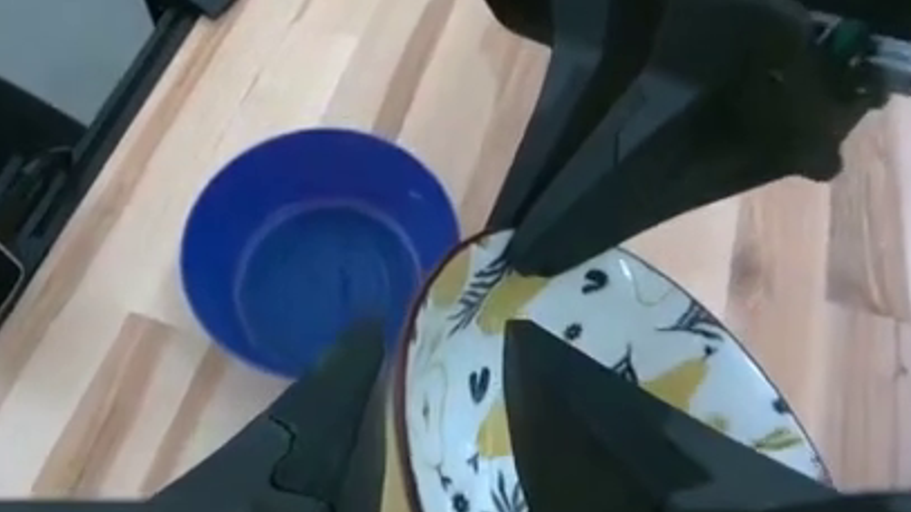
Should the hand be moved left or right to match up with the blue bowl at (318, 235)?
Left
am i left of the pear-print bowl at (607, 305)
Yep
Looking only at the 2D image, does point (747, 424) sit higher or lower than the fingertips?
Lower
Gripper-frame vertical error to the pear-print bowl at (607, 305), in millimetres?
33 millimetres down
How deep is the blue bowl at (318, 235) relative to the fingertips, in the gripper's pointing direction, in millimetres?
232 millimetres
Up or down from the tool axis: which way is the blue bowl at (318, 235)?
Down
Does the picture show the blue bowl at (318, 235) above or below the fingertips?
Above
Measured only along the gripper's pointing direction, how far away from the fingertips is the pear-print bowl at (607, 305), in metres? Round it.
0.07 metres
